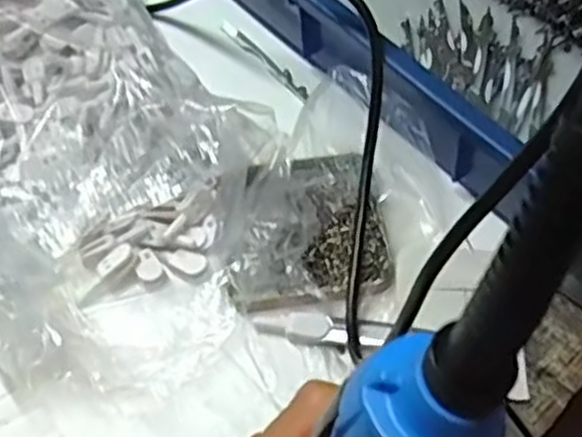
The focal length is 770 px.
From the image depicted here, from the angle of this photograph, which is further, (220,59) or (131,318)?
(220,59)

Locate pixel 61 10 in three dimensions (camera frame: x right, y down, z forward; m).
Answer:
(-0.149, -0.136, 0.510)

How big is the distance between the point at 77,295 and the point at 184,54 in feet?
0.710

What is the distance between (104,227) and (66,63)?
0.121 m

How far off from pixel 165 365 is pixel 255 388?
5.0 cm

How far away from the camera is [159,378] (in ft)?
1.381

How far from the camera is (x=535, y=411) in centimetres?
40.0

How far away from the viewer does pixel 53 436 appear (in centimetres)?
40.8

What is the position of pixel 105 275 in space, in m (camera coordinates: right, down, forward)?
(-0.105, 0.032, 0.452)

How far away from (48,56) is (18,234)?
0.131 meters

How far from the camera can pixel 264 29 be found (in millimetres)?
574

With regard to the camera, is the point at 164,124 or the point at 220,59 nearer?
the point at 164,124

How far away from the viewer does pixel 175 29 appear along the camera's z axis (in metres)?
0.592

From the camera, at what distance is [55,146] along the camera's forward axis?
1.569ft

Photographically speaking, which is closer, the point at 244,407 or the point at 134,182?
the point at 244,407

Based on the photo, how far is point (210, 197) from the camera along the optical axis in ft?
1.552

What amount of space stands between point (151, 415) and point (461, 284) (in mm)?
183

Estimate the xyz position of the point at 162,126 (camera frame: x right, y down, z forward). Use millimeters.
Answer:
(-79, -58, 485)

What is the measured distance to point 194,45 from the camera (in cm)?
58.5

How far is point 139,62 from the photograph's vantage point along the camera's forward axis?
49.1 centimetres

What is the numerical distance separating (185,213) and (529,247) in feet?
0.677

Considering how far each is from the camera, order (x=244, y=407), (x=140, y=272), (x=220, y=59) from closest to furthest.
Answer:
(x=244, y=407) → (x=140, y=272) → (x=220, y=59)

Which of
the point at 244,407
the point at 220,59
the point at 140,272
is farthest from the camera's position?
the point at 220,59
